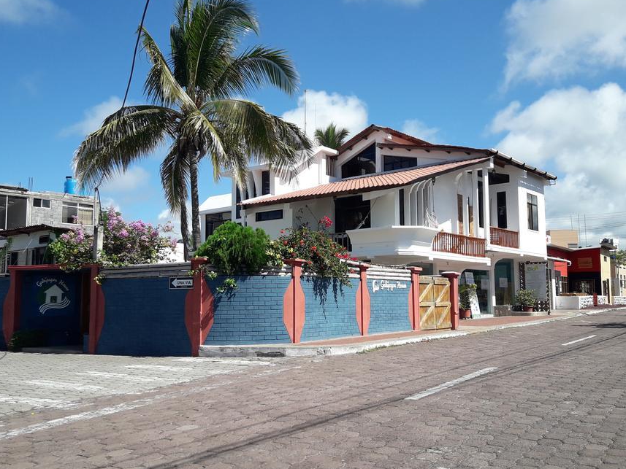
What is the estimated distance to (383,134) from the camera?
29.8 m

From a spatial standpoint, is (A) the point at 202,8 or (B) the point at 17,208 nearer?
(A) the point at 202,8

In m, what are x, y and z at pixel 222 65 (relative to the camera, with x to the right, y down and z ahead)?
(-2.72, -5.09, 17.90)

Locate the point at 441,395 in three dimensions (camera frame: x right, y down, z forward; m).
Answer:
(1.80, 2.26, 8.31)

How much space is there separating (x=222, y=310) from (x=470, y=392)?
7.47m

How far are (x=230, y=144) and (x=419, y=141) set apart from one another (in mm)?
14399

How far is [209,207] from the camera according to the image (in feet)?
128

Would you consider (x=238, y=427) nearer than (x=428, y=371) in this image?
Yes

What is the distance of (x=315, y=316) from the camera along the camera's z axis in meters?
15.8

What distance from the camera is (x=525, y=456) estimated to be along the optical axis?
5.44m

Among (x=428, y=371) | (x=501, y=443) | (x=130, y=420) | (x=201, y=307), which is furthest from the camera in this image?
(x=201, y=307)

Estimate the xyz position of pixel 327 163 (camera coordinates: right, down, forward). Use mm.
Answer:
(768, -3781, 31498)

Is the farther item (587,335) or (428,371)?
(587,335)

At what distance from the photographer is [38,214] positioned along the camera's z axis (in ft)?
130

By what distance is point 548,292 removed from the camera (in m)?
34.6

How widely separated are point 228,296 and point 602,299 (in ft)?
149

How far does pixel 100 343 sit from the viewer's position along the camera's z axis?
1589cm

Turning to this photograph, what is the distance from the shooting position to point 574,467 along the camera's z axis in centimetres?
509

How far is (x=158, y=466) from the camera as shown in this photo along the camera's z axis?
17.6 ft

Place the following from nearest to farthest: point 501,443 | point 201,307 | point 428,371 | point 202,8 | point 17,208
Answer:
point 501,443 < point 428,371 < point 201,307 < point 202,8 < point 17,208

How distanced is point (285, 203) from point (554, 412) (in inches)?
831

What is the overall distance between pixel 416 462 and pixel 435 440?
0.75 m

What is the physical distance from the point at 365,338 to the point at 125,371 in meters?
7.08
